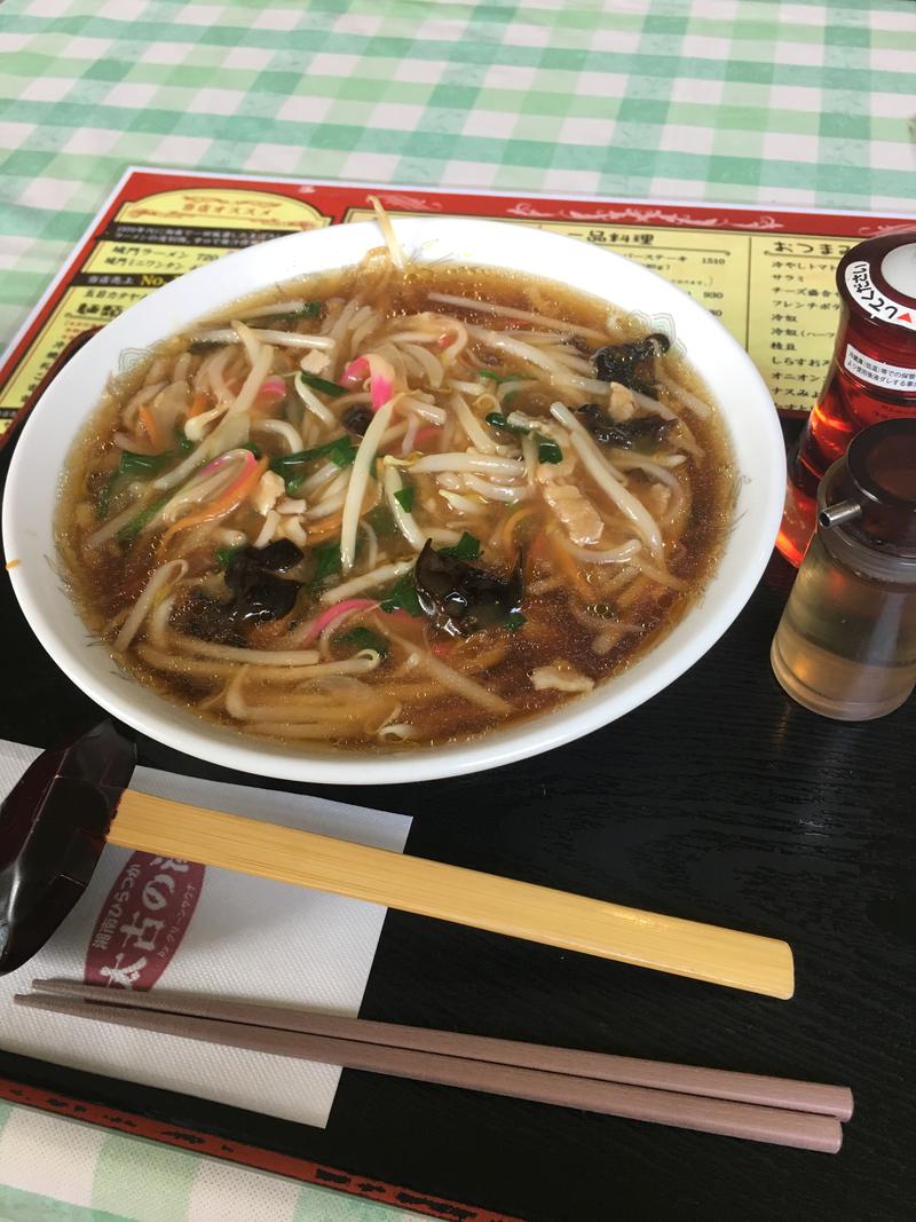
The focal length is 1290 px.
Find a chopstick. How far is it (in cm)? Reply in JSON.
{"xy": [487, 1065], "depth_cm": 34.1}
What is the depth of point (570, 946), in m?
0.348
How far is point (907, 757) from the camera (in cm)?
38.9
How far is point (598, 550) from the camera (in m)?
0.426
